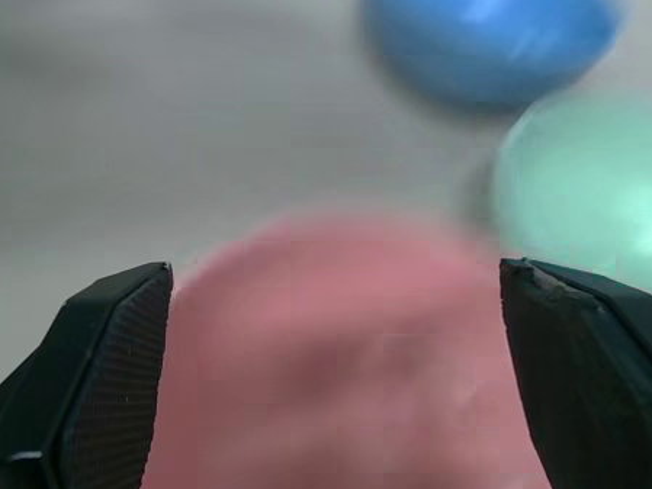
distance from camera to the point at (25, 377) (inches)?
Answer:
2.5 inches
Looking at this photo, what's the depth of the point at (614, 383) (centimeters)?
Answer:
6.9 centimeters
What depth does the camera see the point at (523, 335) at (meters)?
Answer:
0.097 meters
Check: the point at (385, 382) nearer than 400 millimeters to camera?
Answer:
yes
